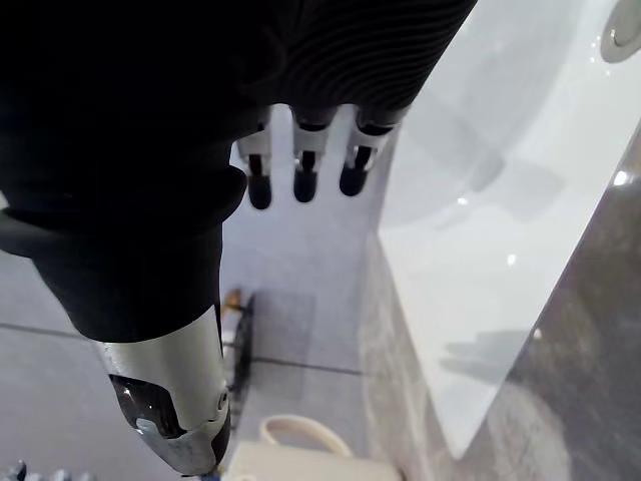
the point at (34, 414) depth value ... 744 millimeters.
the point at (331, 295) depth estimate ... 606 millimeters.
range to the point at (573, 458) ... 76 millimeters.
the point at (622, 427)/the point at (283, 325) farther from lens ... The point at (283, 325).
camera depth of the point at (602, 200) ... 80 millimeters.
Euclidean distance the point at (283, 325) to the point at (34, 414) ... 689 millimeters.
